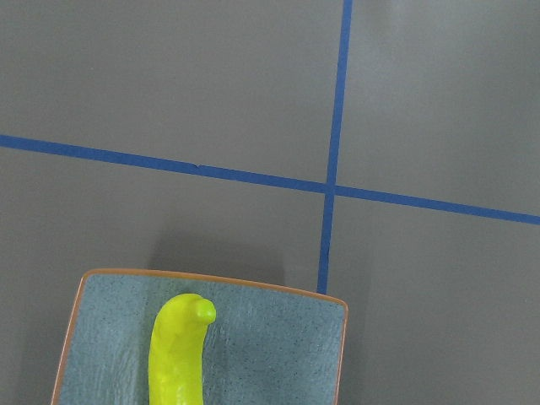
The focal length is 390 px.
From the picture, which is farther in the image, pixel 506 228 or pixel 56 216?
pixel 506 228

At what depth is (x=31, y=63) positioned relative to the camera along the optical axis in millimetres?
338

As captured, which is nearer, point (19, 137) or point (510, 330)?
point (19, 137)

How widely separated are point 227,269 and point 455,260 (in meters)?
0.251

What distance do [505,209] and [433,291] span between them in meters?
0.135

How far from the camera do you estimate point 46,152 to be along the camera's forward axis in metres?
0.336

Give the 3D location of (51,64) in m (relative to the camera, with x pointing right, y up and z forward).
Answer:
(-0.191, 0.122, 0.342)

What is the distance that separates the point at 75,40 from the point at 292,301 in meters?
0.297

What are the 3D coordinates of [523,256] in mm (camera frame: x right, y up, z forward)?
(294, -61, 453)

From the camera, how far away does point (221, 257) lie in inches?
14.41

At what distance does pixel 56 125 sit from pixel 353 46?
0.301 meters

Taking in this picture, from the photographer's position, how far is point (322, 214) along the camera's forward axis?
1.293 ft

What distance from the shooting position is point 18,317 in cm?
32.2

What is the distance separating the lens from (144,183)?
0.354 metres

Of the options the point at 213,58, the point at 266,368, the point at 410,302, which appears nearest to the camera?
the point at 266,368

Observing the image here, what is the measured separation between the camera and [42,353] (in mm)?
324

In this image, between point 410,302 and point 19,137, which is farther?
point 410,302

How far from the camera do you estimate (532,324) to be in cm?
44.9

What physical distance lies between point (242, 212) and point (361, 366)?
19.6cm

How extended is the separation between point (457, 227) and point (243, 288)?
10.36 inches

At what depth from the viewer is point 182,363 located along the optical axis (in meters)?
0.274

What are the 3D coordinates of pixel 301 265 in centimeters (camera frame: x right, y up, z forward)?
(3.1, -6.0, 38.5)

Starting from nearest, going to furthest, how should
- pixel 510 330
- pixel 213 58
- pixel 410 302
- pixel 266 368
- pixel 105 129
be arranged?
pixel 266 368
pixel 105 129
pixel 213 58
pixel 410 302
pixel 510 330
